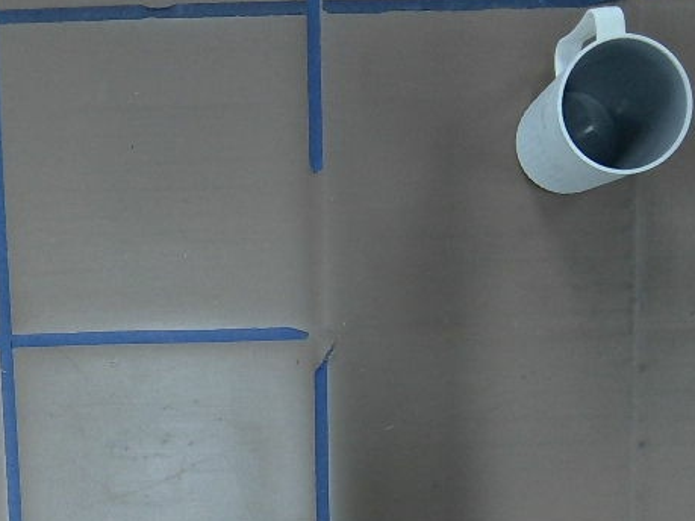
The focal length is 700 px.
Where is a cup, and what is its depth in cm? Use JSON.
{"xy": [610, 118], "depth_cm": 50.8}
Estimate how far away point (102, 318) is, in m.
0.535
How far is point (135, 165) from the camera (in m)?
0.526
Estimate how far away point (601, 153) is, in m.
0.514
